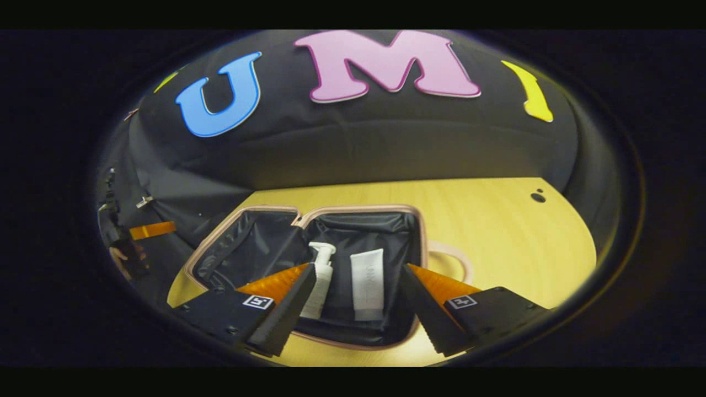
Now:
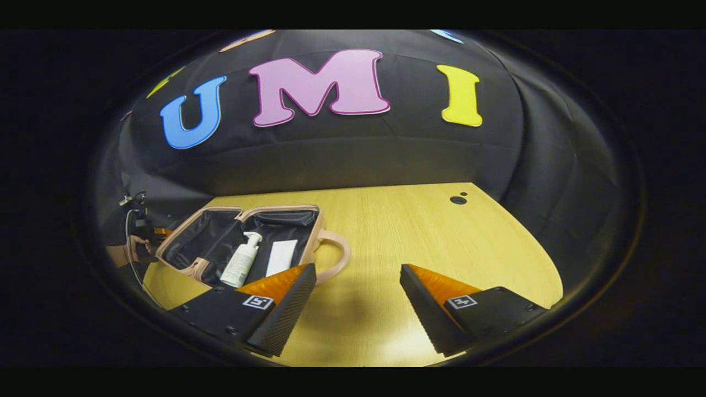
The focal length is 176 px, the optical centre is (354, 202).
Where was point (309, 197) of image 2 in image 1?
[379, 190]
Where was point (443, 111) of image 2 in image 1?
[525, 104]
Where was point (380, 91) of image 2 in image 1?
[468, 75]
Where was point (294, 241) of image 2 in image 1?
[380, 252]
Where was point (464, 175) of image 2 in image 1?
[535, 170]
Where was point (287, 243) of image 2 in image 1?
[371, 256]
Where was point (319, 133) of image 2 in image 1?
[400, 113]
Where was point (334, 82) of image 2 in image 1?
[414, 58]
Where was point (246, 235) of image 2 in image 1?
[312, 246]
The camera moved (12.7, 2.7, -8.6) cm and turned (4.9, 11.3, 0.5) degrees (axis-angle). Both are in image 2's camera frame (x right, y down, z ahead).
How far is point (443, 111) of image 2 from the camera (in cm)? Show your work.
In image 1: (525, 104)
Lens distortion: too large to triangulate
Estimated depth ≈ 40.3 cm
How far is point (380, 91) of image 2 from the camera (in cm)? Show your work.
In image 1: (468, 75)
Lens distortion: too large to triangulate
Estimated depth ≈ 37.3 cm
